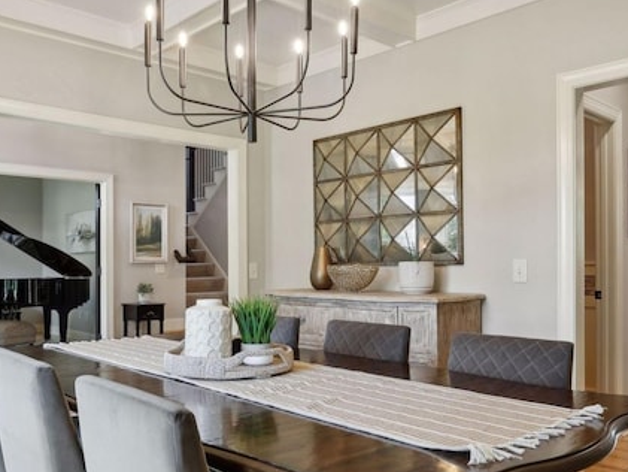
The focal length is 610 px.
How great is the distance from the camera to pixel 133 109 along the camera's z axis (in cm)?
419

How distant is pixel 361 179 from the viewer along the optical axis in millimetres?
4341

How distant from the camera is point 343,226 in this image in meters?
4.44

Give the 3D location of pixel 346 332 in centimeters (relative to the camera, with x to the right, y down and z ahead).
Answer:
(15, 44, 277)

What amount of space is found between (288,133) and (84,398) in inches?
147

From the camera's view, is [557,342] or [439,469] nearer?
[439,469]

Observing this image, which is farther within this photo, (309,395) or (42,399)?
(309,395)

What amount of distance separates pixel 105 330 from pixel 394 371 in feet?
16.5

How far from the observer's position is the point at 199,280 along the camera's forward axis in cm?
795

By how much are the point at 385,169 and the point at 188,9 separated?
1.60 meters

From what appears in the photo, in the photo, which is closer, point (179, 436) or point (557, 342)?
point (179, 436)

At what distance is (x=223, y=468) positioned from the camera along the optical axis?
4.29ft

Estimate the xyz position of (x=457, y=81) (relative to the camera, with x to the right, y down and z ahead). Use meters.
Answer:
(0.86, -0.93, 3.85)

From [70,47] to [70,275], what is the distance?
337cm

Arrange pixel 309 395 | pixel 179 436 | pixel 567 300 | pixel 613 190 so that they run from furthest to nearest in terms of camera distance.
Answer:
pixel 613 190 → pixel 567 300 → pixel 309 395 → pixel 179 436

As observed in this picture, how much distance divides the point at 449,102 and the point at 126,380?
2.71 meters

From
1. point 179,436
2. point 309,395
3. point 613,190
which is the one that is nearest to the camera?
point 179,436

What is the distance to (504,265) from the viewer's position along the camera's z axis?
11.8 feet

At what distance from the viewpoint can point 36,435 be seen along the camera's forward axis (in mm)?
1562

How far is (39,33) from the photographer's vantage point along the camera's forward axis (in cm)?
374

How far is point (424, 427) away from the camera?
146cm

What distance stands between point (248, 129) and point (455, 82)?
1.92 meters

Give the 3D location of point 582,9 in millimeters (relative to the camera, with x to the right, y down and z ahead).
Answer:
(1377, -1156, 3346)
